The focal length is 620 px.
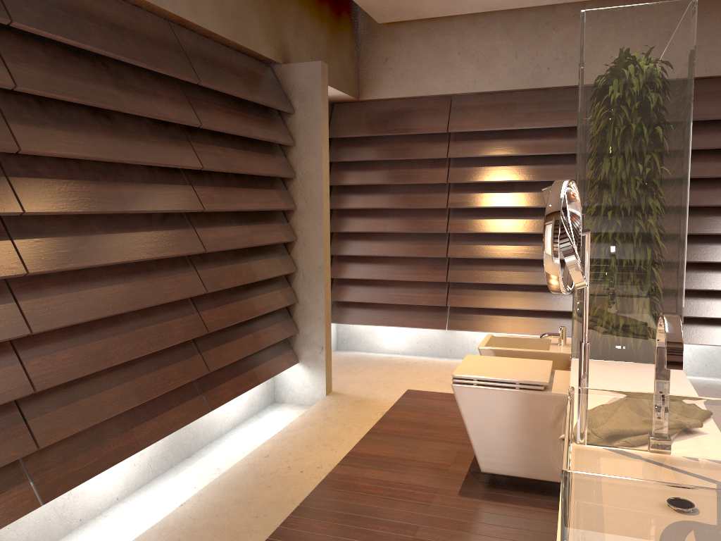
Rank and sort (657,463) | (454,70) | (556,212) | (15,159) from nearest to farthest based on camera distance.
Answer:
1. (556,212)
2. (657,463)
3. (15,159)
4. (454,70)

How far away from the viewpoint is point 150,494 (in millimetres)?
2692

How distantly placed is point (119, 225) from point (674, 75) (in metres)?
2.06

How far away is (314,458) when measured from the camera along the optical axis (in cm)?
289

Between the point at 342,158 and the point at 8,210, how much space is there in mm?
3340

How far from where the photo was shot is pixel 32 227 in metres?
2.05

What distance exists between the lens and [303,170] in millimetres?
3737

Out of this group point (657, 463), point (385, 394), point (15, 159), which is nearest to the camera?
point (657, 463)

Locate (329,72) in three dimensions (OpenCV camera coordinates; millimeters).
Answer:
(-216, -1398, 4403)

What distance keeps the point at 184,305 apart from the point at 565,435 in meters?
2.21

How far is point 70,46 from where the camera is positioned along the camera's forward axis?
2238mm

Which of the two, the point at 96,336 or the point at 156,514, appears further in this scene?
the point at 156,514

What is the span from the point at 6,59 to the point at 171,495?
1.80 metres

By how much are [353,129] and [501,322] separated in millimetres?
1898

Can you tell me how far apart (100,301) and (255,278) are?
44.0 inches

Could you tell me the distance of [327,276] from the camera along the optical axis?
12.5 ft

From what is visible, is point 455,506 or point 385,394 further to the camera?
point 385,394

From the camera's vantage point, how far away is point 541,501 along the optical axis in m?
2.44

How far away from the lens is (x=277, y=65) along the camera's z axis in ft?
12.2

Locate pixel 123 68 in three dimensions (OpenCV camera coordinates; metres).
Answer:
(-0.94, -0.80, 2.47)

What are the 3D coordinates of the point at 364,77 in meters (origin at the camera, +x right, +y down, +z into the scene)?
(0.03, -1.53, 4.95)

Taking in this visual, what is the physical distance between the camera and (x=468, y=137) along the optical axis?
4728 mm

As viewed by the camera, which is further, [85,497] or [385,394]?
[385,394]
